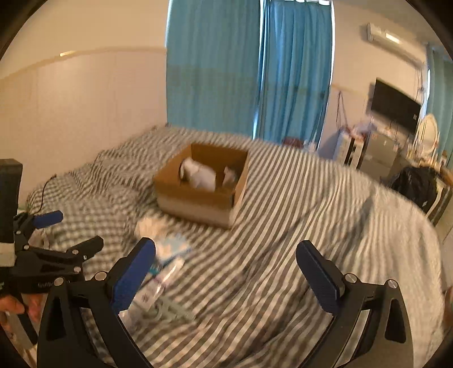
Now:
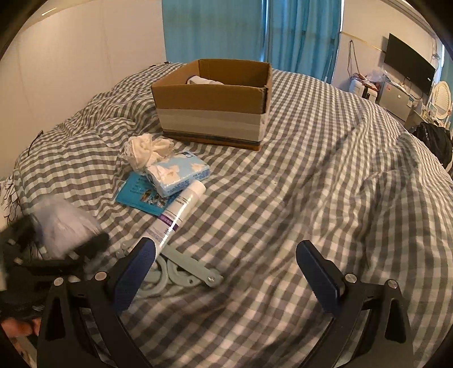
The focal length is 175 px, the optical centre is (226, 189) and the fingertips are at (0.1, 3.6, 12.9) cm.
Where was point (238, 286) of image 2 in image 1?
[203, 322]
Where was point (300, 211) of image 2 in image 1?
[248, 282]
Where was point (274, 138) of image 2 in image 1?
[244, 221]
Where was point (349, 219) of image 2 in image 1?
[287, 287]
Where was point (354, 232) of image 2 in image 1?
[292, 295]
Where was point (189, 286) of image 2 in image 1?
[175, 319]
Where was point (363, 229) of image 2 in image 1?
[301, 292]
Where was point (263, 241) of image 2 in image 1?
[221, 298]
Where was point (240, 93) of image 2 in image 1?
[214, 197]
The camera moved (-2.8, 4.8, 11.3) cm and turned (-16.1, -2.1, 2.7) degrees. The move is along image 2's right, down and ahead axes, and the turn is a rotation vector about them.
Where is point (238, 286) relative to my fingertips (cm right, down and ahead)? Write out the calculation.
In image 1: (203, 322)
Lens distortion: too large to triangulate
Depth by eye ≈ 13.4 cm
Right of the camera ≈ 1.0 cm
Down from the camera ≈ 8.3 cm
From the fingertips = (right, down, depth) − fingertips = (1.0, 8.3, 13.4) − (0.1, 3.6, 12.9) = (0.9, 4.7, 0.5) cm
If I closed now, would that point be between the fingertips? no
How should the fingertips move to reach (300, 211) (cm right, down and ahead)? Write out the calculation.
In image 1: (248, 282)
Lens distortion: large, but it has little effect on this depth
With the camera's turn undone = (248, 282) rotated by (16.1, 2.1, -2.7) degrees = (255, 225)
Parallax in x = 255 − 300 = -45 px
Pixels from centre = 255 − 226 = 29 px
Depth = (focal length × move right − pixels from centre × move ahead) ÷ parallax = (175 × (-2.8) − 29 × 11.3) ÷ (-45) = (-490 − 327.7) ÷ (-45) = -817.7 ÷ (-45) = 18.2 cm
Right of the camera ≈ 8.3 cm
Down from the camera ≈ 2.4 cm
From the fingertips = (right, down, depth) − fingertips = (8.3, 2.4, 18.2) − (0.1, 3.6, 12.9) = (8.2, -1.2, 5.3) cm
If I closed now, would that point be between the fingertips? no
